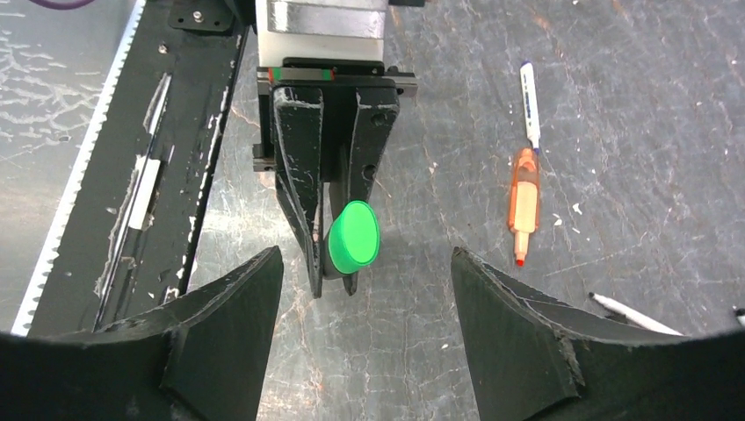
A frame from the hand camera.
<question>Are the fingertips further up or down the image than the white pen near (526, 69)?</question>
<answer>Down.</answer>
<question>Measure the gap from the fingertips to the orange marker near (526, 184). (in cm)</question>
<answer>~26 cm.</answer>
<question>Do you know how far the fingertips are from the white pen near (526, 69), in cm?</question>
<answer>~35 cm.</answer>
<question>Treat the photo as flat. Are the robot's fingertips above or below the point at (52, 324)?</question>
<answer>Above.</answer>
